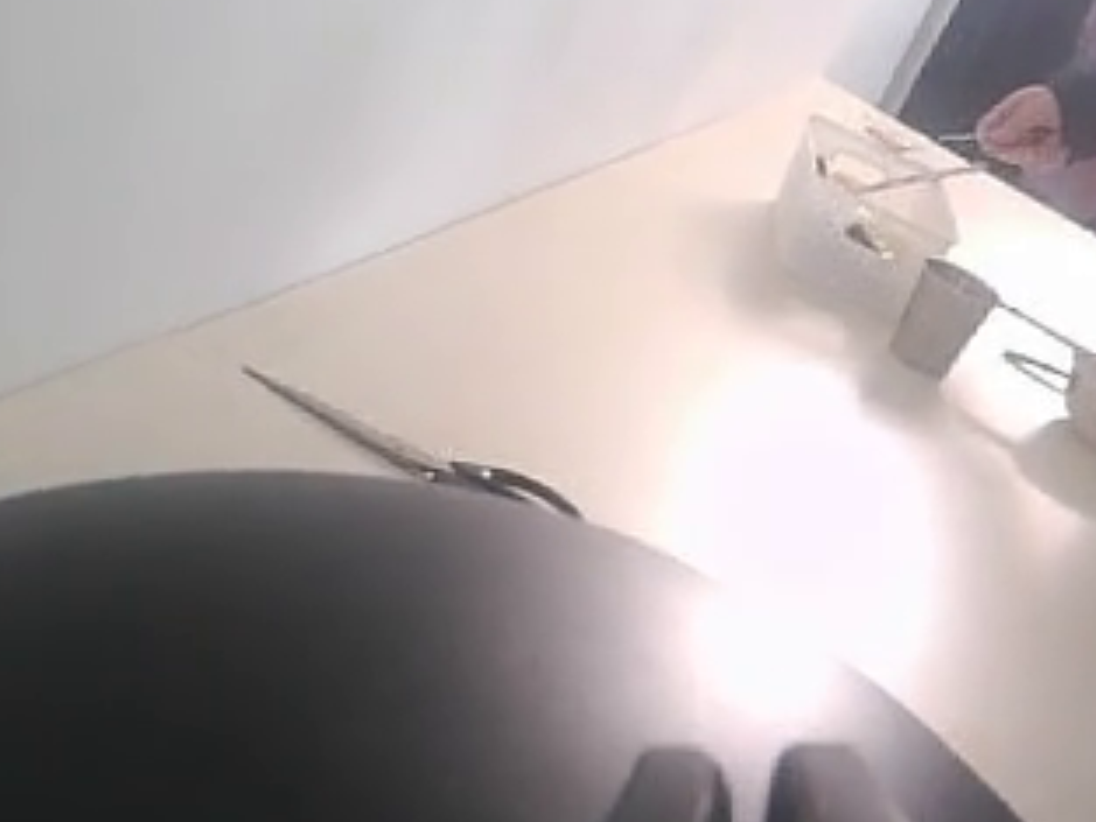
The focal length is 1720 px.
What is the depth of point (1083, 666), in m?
1.012
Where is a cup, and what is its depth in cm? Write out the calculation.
Pixel: (954, 299)
Edges: (918, 368), (967, 271)
Apparent span = √((967 - 918)² + (368 - 271)²) = 109 px
Actual span ≈ 7.8 cm
Distance = focal length · actual span / apparent span = 1720 · 7.8 / 109 = 123.1 cm
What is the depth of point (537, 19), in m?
0.977
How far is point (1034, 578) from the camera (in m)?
1.073
